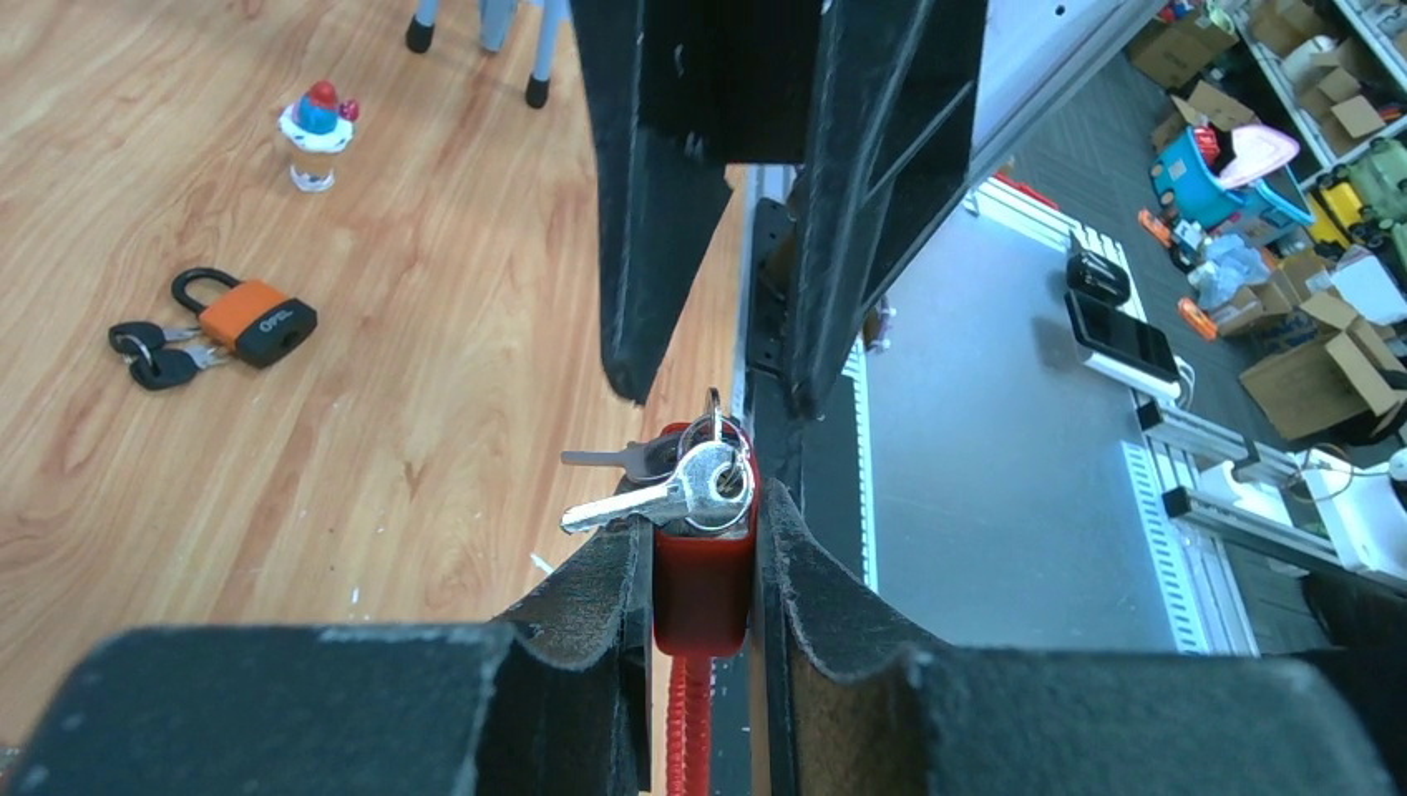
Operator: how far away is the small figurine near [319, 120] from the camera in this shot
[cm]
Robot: About 44.3 cm.
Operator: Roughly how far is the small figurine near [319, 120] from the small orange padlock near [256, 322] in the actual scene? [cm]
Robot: Approximately 13.7 cm.
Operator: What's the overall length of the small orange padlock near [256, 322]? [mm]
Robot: Around 77 mm, longest side.
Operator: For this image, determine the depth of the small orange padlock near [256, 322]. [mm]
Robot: Roughly 404 mm from the viewpoint.
